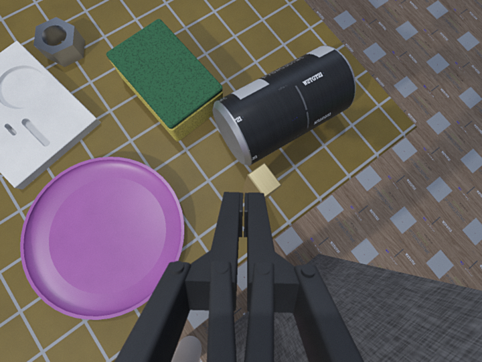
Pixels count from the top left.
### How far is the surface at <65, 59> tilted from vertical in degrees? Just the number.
0

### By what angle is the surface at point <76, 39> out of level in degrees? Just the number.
89

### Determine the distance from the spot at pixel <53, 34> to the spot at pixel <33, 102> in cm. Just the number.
7.8

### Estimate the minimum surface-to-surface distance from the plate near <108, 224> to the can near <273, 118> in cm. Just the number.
6.9

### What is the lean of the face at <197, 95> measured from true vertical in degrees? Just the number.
90

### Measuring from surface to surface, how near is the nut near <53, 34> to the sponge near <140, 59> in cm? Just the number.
4.9

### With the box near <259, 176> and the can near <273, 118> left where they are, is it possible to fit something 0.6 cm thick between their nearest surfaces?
Yes

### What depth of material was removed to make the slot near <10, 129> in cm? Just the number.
0.8

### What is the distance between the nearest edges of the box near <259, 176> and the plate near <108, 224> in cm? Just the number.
6.1

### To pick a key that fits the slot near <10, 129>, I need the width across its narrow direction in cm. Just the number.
0.5

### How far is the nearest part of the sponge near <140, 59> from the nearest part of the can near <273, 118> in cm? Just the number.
0.7

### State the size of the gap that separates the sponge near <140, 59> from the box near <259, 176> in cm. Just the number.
8.2

